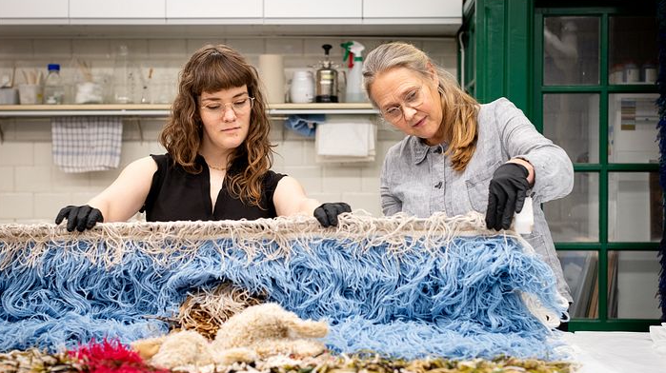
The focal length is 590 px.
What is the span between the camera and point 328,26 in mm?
2879

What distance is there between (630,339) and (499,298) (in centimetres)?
123

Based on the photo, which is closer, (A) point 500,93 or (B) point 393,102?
(B) point 393,102

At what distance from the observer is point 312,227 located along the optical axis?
115cm

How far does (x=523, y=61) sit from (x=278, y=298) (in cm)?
174

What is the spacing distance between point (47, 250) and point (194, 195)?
1.45ft

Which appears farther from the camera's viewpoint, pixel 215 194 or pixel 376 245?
pixel 215 194

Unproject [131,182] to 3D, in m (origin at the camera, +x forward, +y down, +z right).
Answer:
(1.52, -0.01, -0.52)

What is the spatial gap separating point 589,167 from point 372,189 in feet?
3.52

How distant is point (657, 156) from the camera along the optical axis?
264 centimetres

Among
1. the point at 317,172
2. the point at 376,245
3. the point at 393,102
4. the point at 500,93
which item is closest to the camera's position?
the point at 376,245

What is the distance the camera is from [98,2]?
2778 mm

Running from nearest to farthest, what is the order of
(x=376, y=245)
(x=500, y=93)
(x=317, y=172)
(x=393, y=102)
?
(x=376, y=245)
(x=393, y=102)
(x=500, y=93)
(x=317, y=172)

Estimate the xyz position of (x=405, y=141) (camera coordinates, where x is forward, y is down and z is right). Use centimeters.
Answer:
(171, -13, 21)

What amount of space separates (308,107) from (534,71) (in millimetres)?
1056

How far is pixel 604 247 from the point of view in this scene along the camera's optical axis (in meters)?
2.64

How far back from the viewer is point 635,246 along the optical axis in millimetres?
2637

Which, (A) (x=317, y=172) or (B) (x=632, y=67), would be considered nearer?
(B) (x=632, y=67)

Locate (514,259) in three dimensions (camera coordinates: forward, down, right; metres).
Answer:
(1.08, 0.13, 0.33)

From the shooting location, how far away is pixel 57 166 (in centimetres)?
318

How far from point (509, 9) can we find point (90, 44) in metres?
2.14

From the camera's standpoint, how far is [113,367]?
0.85 meters

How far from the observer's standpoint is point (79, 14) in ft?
9.13
